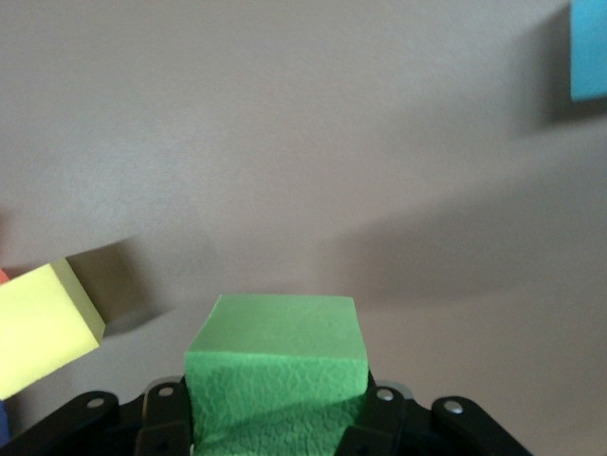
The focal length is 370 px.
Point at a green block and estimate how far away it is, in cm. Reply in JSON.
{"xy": [277, 368], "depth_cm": 11.3}
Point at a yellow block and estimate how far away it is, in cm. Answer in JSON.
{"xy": [51, 325], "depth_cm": 23.3}
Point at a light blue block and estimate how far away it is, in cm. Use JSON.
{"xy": [591, 75], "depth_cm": 21.5}
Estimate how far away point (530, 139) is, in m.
0.24
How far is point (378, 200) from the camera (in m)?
0.26
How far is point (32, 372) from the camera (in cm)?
22.9
